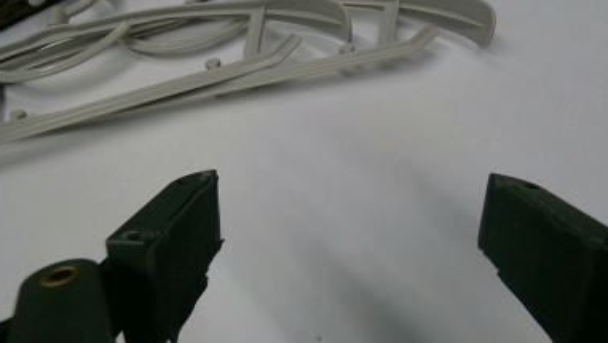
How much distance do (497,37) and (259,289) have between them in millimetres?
218

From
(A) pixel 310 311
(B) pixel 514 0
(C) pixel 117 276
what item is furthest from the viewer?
(B) pixel 514 0

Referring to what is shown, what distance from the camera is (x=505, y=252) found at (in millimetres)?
84

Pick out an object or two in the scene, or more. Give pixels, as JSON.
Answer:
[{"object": "hangers", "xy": [241, 45]}]

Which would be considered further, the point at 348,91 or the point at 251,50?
the point at 251,50

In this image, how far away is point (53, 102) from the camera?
25.2cm

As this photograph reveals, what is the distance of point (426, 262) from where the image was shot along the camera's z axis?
0.157 metres

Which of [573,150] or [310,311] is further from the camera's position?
[573,150]

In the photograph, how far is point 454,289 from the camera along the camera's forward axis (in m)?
0.150

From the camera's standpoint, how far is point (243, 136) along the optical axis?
0.212 m

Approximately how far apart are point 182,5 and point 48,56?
111 millimetres

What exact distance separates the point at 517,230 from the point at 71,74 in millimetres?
308

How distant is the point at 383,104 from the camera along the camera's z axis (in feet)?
0.686

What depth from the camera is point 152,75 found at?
0.254m

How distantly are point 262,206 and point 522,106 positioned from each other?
0.159m

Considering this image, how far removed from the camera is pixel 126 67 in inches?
10.31

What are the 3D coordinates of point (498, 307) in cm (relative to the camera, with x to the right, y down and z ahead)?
(8.2, 5.7, 14.3)

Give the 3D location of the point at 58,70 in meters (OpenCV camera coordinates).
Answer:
(-0.176, -0.072, 0.251)
